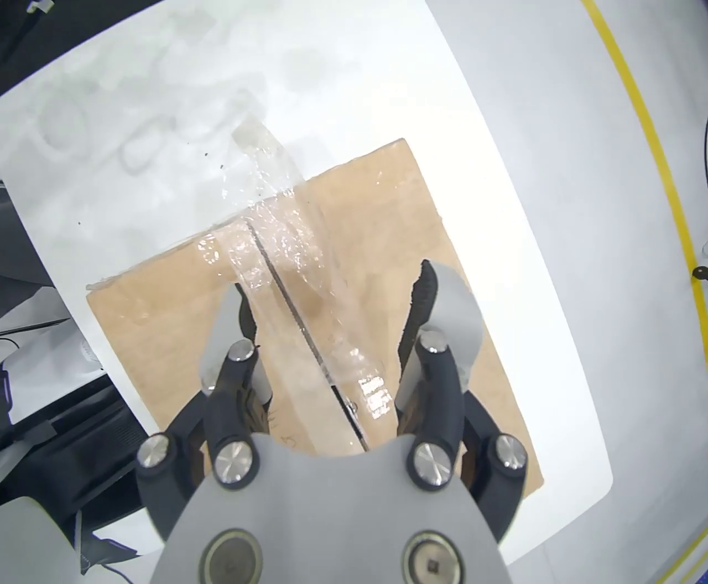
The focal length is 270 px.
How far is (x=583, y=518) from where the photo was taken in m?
0.537

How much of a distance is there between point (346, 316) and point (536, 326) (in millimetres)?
356

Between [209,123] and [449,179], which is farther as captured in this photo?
[449,179]

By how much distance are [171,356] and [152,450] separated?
11.4cm

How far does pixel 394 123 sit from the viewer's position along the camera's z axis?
344 millimetres

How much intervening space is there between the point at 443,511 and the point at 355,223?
15.4 cm

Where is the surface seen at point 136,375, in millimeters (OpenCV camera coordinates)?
(-133, 62, 164)

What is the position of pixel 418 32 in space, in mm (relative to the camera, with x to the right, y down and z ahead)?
(106, -344, 343)

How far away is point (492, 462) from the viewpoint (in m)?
0.065

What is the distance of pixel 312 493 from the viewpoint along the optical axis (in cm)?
5.0

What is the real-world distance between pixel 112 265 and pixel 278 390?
0.274 m

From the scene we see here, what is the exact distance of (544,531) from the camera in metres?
0.397

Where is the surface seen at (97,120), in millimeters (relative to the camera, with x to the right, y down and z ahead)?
(-289, -187, 287)

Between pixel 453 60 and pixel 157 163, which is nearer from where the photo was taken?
pixel 157 163

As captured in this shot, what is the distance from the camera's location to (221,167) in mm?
311

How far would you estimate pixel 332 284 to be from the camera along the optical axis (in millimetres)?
175

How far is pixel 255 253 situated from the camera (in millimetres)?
166

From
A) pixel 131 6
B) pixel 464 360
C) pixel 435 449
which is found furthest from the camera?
pixel 131 6

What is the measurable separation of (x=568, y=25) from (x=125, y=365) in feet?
3.745

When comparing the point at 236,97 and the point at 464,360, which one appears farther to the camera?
the point at 236,97

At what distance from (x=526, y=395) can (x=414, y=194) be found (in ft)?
1.274

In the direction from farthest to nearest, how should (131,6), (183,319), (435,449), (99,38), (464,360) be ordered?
(131,6) > (99,38) > (183,319) > (464,360) > (435,449)

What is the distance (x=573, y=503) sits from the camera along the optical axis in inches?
15.72
